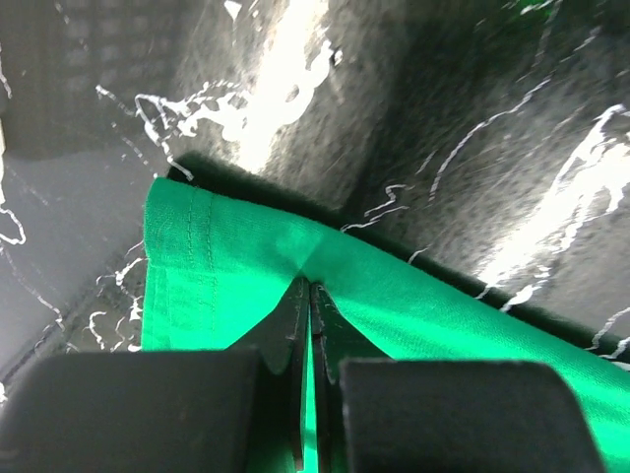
Need depth of the spot at [380, 153] from the camera. Roughly is fine.
Answer: 11 centimeters.
Need depth of the spot at [247, 62] from the camera. Roughly is fine.
Answer: 10 centimeters.
Need depth of the spot at [236, 64] from the camera. Roughly is fine.
Answer: 10 centimeters.
Need depth of the spot at [295, 165] from the camera. Roughly is fine.
Answer: 12 centimeters.
Need depth of the spot at [132, 246] from the camera. Roughly is fine.
Answer: 16 centimeters.
Need depth of the spot at [231, 22] from the camera. Roughly is fine.
Answer: 10 centimeters.
How far away from the viewer does the spot at [148, 197] sit? Roughly is fine.
Answer: 13 centimeters.
If you stretched a string from the spot at [231, 22] straight to the spot at [236, 64], how long would it be? Roughly is fine.
Answer: 1 centimeter.
